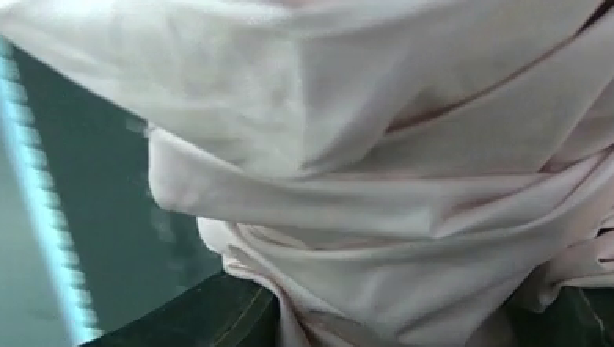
If you stretched a string from the surface at (266, 212) straight to the surface at (592, 41), how long would it be? Answer in a sentence.
=> I get 0.050 meters.
Distance of the surface at (341, 190) from the lens? Tell me briefly.
=> 0.092 meters.
how far away is the surface at (266, 212) from the camera in this shot
Tell me briefly.
=> Roughly 0.096 meters from the viewpoint.
